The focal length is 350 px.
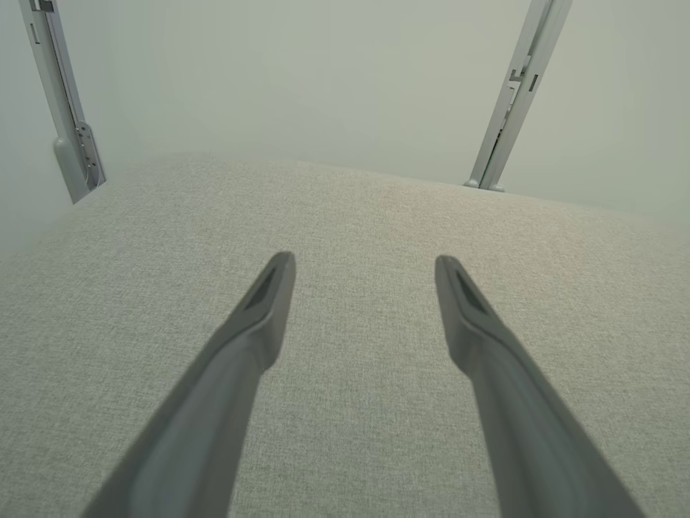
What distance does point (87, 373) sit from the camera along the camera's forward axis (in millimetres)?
229

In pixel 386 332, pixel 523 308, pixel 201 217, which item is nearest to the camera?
pixel 386 332

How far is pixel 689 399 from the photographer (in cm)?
26.3

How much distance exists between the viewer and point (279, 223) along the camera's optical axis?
0.372 m

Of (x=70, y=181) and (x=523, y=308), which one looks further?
(x=70, y=181)

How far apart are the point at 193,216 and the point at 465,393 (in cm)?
30.8

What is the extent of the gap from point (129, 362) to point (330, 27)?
72.8 centimetres

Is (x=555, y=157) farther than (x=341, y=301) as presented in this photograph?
Yes

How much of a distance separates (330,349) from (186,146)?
0.816 meters

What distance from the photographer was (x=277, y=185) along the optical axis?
0.444 meters

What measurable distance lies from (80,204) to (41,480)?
31.0 cm

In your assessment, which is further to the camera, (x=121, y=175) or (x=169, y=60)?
(x=169, y=60)

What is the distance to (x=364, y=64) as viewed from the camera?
73.8 centimetres

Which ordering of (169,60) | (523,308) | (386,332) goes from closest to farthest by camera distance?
1. (386,332)
2. (523,308)
3. (169,60)

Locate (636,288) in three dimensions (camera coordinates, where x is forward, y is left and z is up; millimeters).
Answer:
(357, -310, -32)

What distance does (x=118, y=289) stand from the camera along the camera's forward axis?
28.3 centimetres

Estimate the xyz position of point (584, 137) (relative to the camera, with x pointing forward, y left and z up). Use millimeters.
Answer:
(788, -565, 286)

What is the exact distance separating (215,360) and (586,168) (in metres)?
1.011

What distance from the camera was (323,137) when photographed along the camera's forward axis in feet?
2.768

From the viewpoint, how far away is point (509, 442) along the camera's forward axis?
0.200 feet

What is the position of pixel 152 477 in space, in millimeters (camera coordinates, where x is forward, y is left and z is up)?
(54, 30, -34)

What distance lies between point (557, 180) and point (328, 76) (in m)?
0.617

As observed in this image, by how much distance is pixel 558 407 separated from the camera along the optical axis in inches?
2.43
